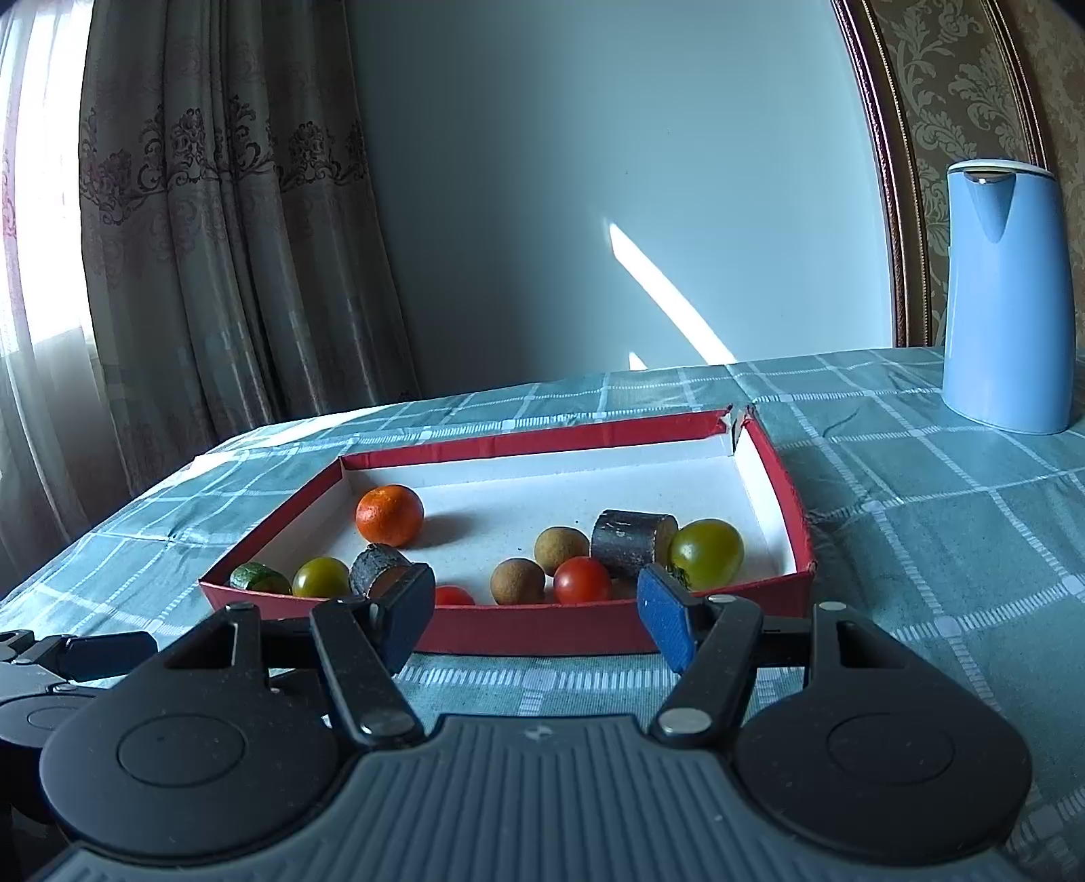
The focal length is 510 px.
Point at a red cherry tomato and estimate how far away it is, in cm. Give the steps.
Location: (582, 580)
Edges: (553, 581), (609, 577)
Apparent size = sqrt((609 - 553)^2 + (581 - 577)^2) = 56 px
True size ≈ 2.6 cm
Distance from the camera = focal length * true size / apparent size = 510 * 2.6 / 56 = 23.7 cm
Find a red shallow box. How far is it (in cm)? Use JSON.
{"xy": [491, 491], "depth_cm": 36.5}
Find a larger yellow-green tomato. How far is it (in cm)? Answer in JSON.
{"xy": [706, 549], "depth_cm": 21.1}
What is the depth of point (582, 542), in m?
0.252
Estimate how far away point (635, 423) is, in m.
0.357
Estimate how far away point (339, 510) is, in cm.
38.1
